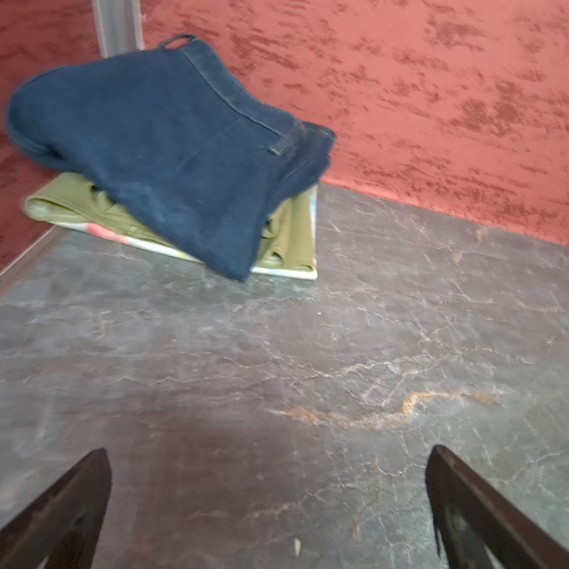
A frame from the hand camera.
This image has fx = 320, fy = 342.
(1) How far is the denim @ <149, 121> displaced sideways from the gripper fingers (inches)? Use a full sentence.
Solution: With respect to the gripper tips, the lateral displacement of the denim @ <149, 121> is 3.8 inches left.
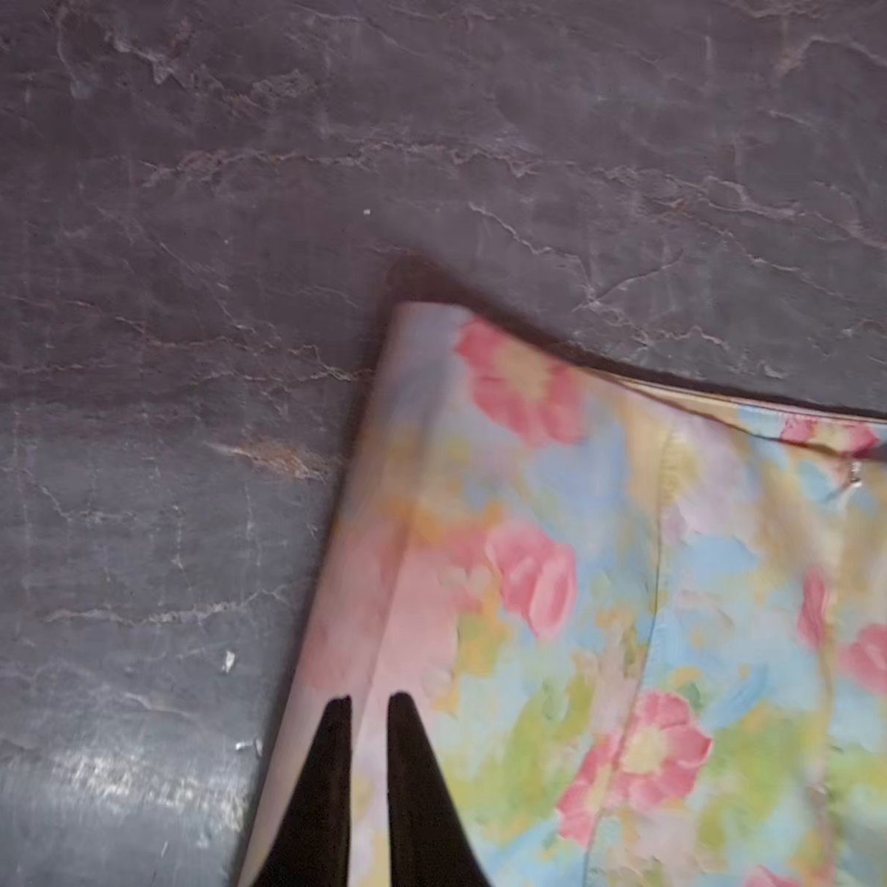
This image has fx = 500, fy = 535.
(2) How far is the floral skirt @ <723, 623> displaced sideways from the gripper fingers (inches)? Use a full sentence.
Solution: With respect to the gripper tips, the lateral displacement of the floral skirt @ <723, 623> is 5.2 inches right.
